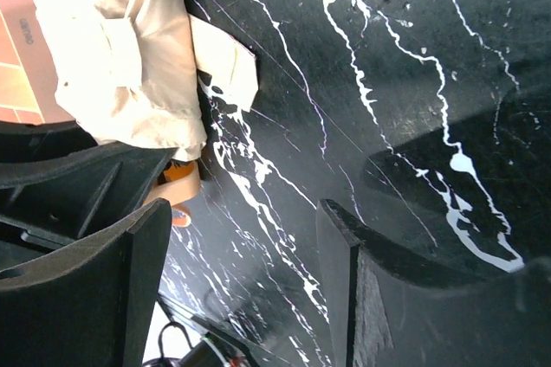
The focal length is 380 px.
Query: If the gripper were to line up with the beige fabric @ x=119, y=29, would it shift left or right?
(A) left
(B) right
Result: A
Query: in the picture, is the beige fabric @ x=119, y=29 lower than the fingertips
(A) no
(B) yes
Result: A
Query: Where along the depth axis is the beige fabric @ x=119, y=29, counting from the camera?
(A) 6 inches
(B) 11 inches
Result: A
